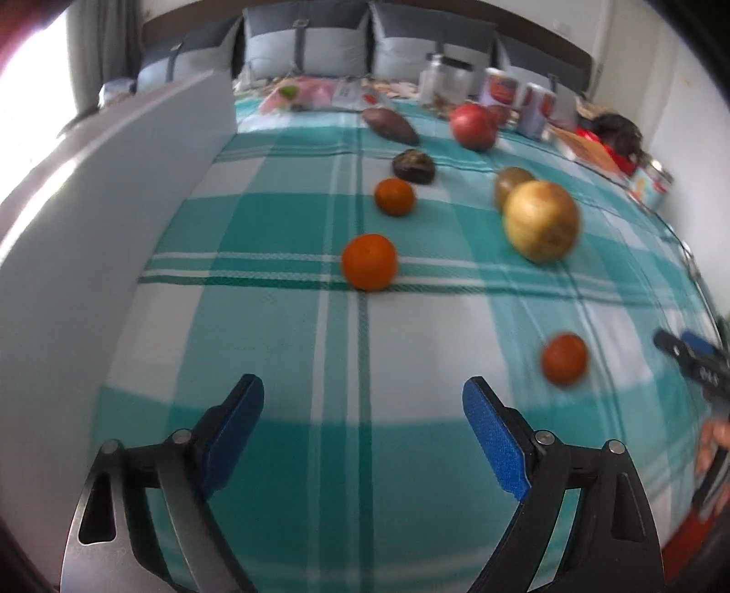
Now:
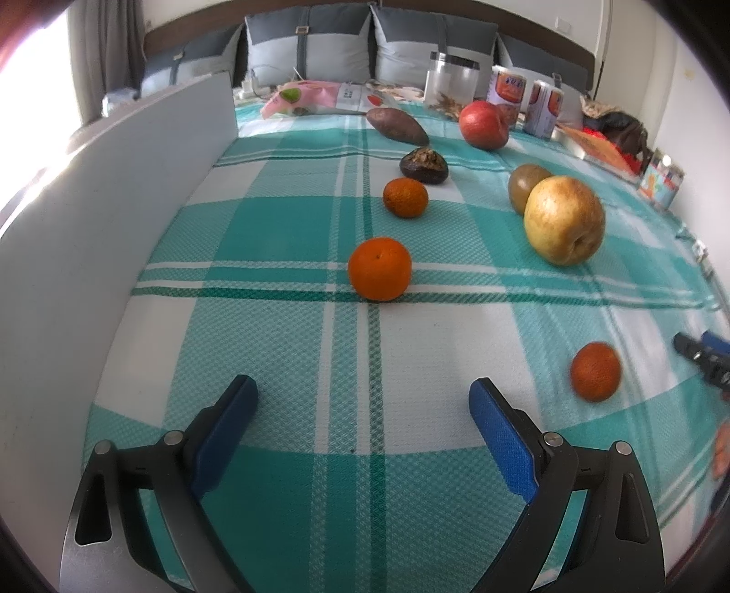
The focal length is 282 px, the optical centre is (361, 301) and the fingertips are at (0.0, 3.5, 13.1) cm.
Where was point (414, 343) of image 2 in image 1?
[399, 329]
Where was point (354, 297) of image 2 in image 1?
[346, 287]
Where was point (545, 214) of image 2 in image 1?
[523, 215]
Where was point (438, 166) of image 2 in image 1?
[427, 167]
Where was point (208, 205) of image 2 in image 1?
[210, 199]
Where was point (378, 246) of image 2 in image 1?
[368, 242]
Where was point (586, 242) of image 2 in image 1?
[561, 242]
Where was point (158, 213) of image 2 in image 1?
[163, 206]
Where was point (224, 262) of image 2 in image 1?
[228, 253]
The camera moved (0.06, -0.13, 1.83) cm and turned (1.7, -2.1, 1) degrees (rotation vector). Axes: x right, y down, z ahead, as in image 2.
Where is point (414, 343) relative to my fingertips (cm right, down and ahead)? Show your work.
Match in image 1: (399, 329)
Lens distortion: small
With the camera's turn undone = (399, 329) rotated by (-1.7, 2.1, -1) degrees = (410, 337)
Parallax in y = 337 − 343 = -6 px, too small to triangulate
Depth by eye ≈ 13.3 cm
Right of the camera = (x − centre x) × depth / focal length = (414 − 361) × 13.3 / 282 = 2.5 cm
Down from the camera = (y − centre y) × depth / focal length = (343 − 301) × 13.3 / 282 = 2.0 cm
From the fingertips = (right, down, depth) − fingertips = (2.5, 2.0, 13.3) − (0.0, 3.5, 13.1) = (2.5, -1.5, 0.2) cm
Between the fingers? maybe
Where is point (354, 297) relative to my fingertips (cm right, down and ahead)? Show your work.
Match in image 1: (346, 287)
Lens distortion: small
With the camera's turn undone = (346, 287) rotated by (-1.7, 2.1, -1) degrees = (356, 296)
Parallax in x = 356 − 354 = 2 px, too small to triangulate
Depth by eye ≈ 14.9 cm
Right of the camera = (x − centre x) × depth / focal length = (354 − 361) × 14.9 / 282 = -0.4 cm
Down from the camera = (y − centre y) × depth / focal length = (297 − 301) × 14.9 / 282 = -0.2 cm
From the fingertips = (right, down, depth) − fingertips = (-0.4, -0.2, 14.9) − (0.0, 3.5, 13.1) = (-0.4, -3.7, 1.8) cm
Between the fingers? no
